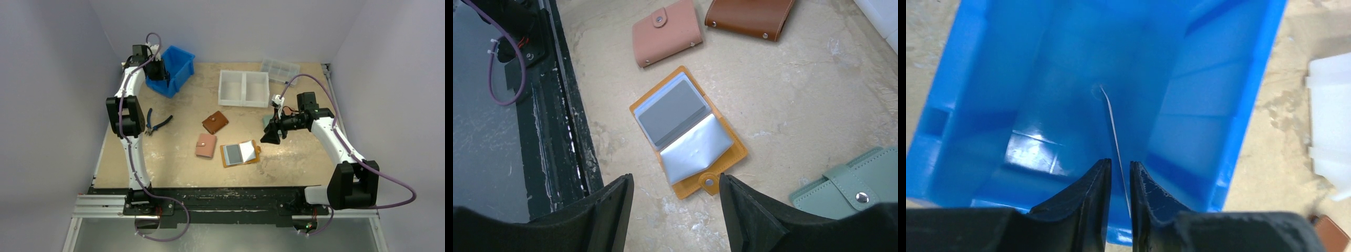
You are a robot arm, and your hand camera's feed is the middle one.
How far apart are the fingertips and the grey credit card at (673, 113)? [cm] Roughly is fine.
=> The grey credit card at (673, 113) is located 17 centimetres from the end effector's fingertips.
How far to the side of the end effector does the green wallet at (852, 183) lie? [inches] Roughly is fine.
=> The side offset from the fingertips to the green wallet at (852, 183) works out to 6 inches right.
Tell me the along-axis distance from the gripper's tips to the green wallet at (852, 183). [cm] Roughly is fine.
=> Only counting the approach direction, the green wallet at (852, 183) is forward of the fingertip plane by 3 centimetres.
